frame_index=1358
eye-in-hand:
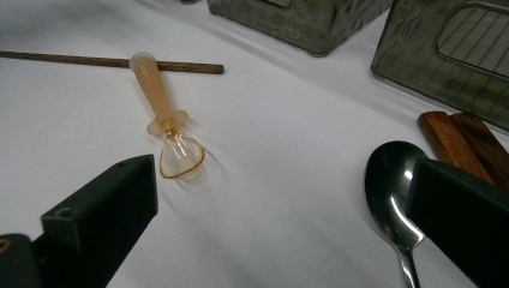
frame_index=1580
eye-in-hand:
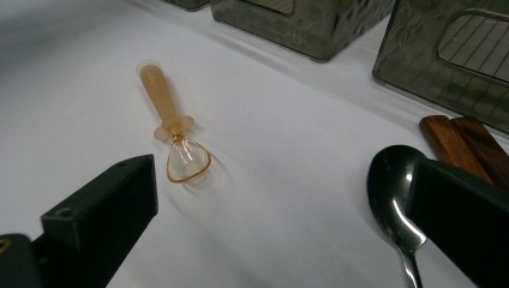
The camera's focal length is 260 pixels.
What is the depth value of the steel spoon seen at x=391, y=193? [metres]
0.127 metres
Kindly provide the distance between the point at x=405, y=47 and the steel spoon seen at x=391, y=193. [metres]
0.102 metres
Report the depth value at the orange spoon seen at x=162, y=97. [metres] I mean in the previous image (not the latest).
0.179 metres
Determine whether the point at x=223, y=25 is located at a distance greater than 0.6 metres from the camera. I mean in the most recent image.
No
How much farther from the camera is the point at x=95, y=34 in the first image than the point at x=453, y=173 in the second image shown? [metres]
0.194 metres
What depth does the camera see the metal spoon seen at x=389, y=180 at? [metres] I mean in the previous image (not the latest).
0.126 metres
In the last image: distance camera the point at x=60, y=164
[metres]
0.169 metres
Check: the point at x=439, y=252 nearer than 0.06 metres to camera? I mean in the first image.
No
